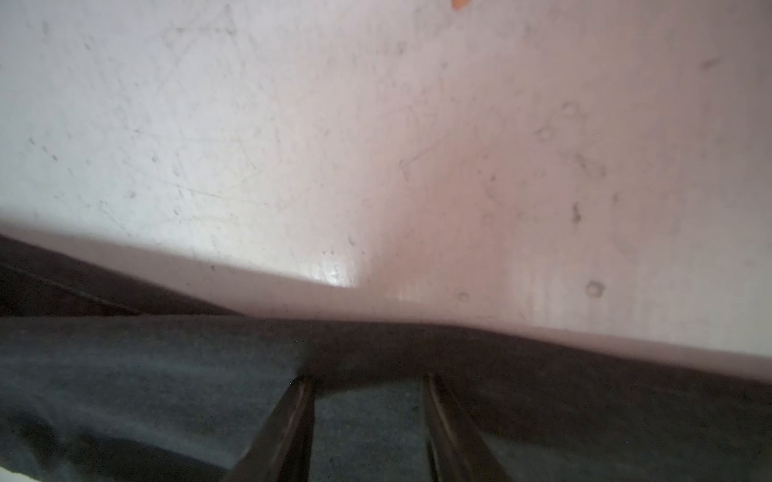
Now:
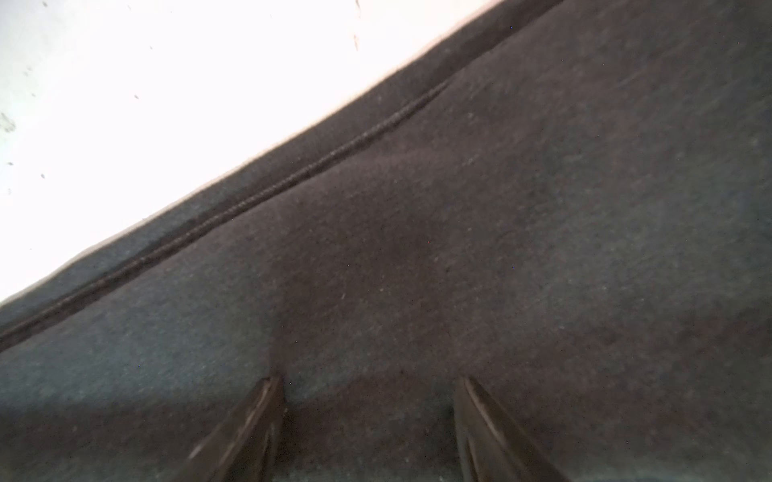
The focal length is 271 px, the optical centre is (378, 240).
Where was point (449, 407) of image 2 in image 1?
moved
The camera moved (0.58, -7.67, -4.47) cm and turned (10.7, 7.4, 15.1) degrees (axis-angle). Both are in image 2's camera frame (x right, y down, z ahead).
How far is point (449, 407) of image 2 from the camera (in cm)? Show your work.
Same point in image 1: it moved, so can't triangulate
Depth by eye: about 8.7 cm
